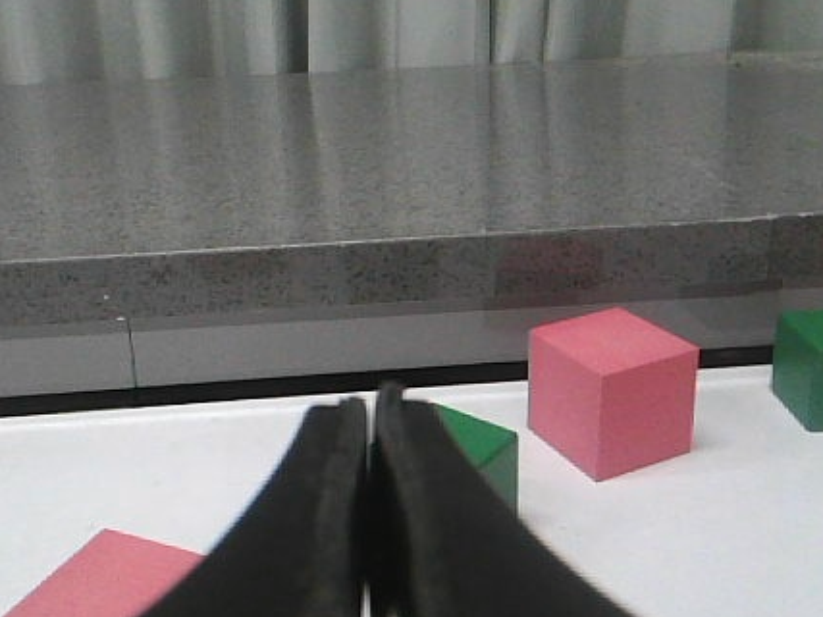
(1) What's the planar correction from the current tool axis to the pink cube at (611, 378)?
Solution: 0.122 m to the right, then 0.147 m down
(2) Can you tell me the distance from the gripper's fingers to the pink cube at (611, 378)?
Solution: 0.363 m
